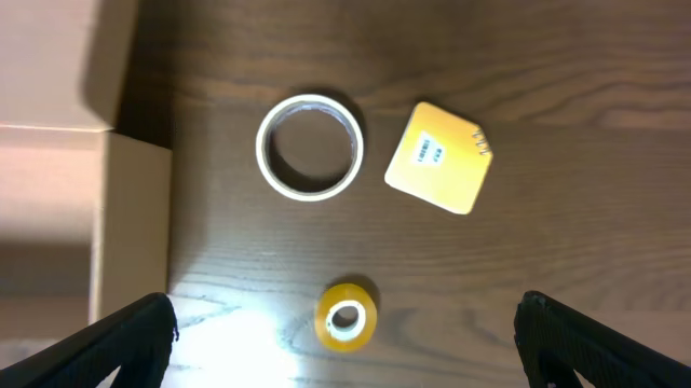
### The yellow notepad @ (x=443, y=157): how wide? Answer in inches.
3 in.

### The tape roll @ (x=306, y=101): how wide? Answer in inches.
4 in.

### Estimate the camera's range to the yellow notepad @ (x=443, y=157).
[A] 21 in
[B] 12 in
[B] 12 in

